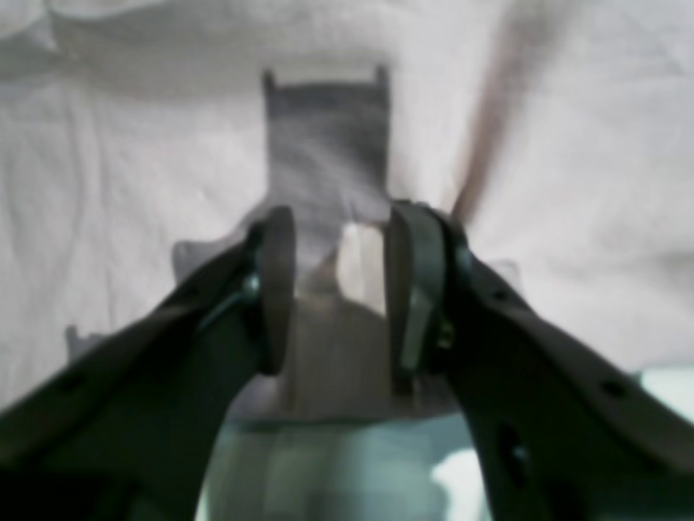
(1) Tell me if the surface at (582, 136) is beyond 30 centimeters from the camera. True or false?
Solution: False.
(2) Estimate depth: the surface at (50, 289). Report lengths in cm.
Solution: 14.3 centimeters.
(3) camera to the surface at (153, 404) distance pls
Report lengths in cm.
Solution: 6.5 centimeters.
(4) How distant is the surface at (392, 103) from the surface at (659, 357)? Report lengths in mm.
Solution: 127 millimeters.
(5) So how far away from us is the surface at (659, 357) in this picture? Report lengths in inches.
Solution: 5.2 inches.
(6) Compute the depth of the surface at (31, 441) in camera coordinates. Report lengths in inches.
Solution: 1.9 inches.
